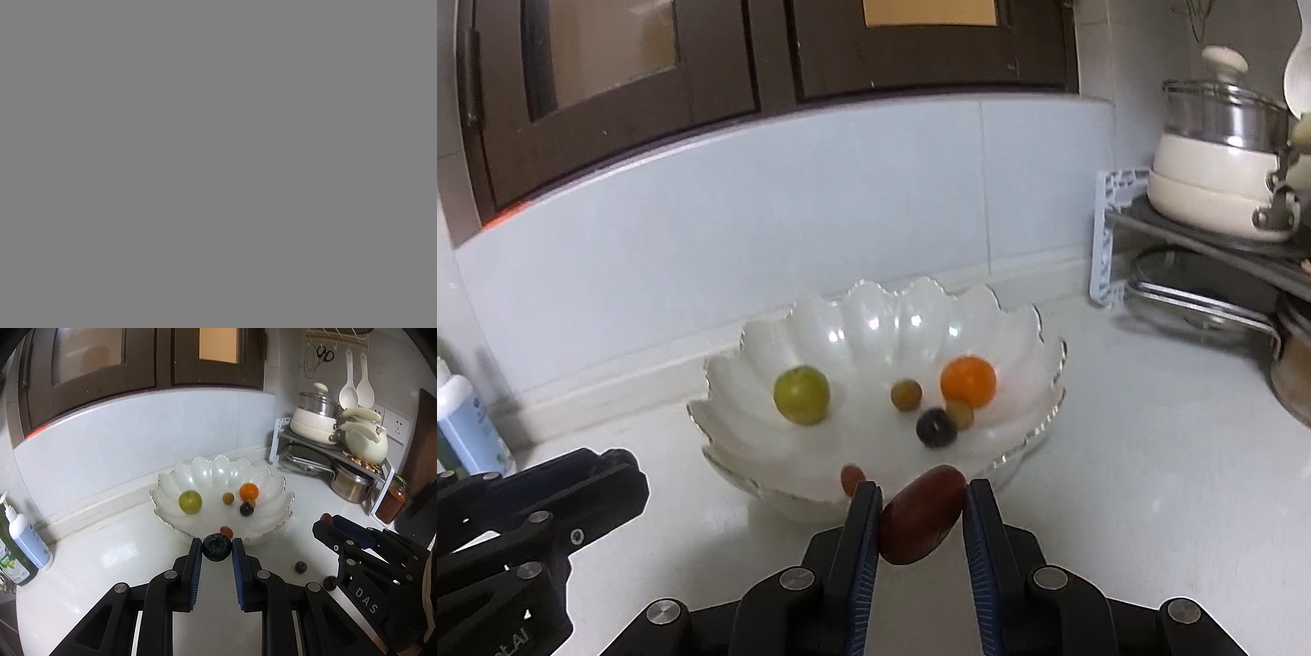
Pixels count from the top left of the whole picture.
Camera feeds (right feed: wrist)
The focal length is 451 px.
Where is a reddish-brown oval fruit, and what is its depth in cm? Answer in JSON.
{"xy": [921, 514], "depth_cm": 11.1}
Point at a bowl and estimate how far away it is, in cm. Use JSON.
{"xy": [1025, 337], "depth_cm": 36.5}
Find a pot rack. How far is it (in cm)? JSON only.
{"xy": [1280, 265], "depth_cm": 29.1}
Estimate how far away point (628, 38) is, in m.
0.303
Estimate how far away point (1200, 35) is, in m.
0.328
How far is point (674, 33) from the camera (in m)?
0.313
